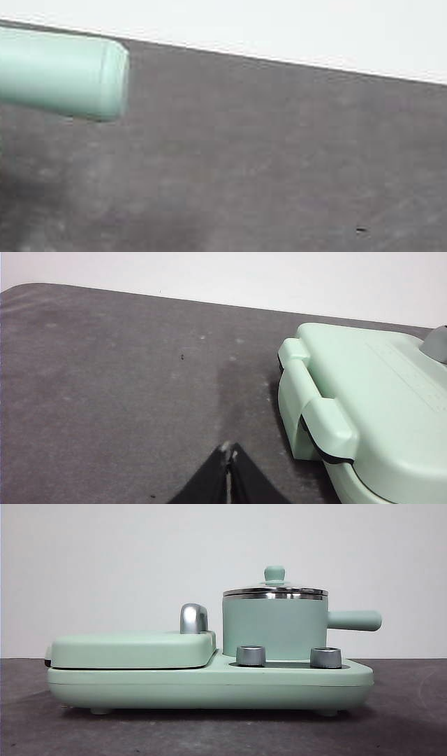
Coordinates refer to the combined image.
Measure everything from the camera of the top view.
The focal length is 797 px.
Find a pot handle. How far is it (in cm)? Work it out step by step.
Location: (25, 68)
Opposite edges: (14, 103), (25, 31)
Span in pixels = sqrt((25 - 14)^2 + (103 - 31)^2) = 73 px
True span ≈ 2.8 cm
Distance = focal length * true span / span in pixels = 797 * 2.8 / 73 = 30.6 cm
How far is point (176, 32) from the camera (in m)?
0.713
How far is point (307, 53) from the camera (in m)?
0.707
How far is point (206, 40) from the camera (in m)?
0.712
